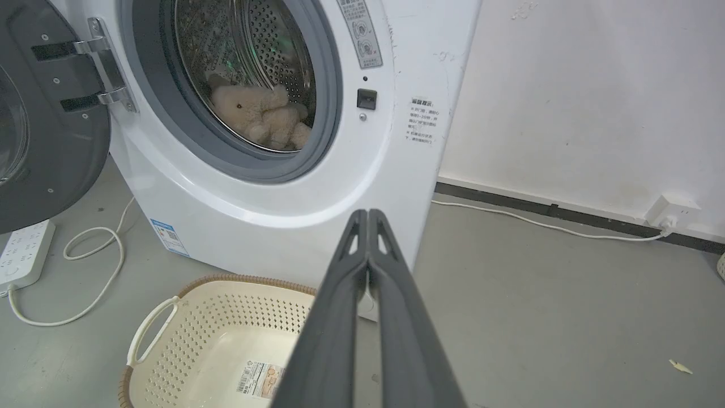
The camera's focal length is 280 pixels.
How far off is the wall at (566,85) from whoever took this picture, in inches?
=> around 26 inches
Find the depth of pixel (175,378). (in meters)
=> around 0.47 meters
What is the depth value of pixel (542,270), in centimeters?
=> around 73 centimeters
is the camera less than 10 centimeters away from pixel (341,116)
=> nope
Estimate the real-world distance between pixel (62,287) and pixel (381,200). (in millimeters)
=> around 830 millimeters
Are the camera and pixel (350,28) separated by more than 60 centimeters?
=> nope
